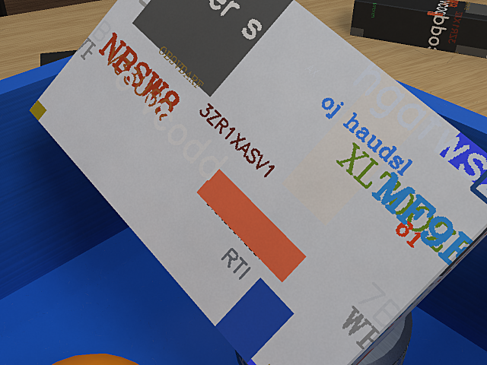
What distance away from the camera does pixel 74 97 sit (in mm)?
243

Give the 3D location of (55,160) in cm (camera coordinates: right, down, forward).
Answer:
(-9.8, -1.2, 31.0)

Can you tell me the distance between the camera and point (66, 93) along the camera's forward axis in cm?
24.5

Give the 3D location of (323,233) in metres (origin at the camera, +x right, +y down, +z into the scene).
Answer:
(0.027, 0.017, 0.198)

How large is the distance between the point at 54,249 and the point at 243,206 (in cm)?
16.9

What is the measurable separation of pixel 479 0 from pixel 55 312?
621mm

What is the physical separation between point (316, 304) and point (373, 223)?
32 millimetres

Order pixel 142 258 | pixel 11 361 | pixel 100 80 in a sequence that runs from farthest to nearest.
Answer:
1. pixel 142 258
2. pixel 11 361
3. pixel 100 80

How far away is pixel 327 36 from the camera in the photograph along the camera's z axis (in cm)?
20.7

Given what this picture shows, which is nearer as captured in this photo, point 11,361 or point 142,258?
point 11,361

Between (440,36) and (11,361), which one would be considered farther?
(440,36)

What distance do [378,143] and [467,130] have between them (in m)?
0.081

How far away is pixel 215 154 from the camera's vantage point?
21.7cm

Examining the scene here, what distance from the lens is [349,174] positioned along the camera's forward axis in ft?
0.648

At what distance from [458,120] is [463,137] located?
0.078 m

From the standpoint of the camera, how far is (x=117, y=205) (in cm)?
22.9

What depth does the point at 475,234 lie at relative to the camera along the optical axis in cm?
18.1

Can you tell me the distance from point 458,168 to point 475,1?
0.602 m

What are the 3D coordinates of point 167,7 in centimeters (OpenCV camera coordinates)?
(-3.0, -6.9, 23.3)

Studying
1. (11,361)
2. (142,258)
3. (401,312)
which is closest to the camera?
(401,312)

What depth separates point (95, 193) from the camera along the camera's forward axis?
0.340 m

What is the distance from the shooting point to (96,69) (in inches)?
9.51
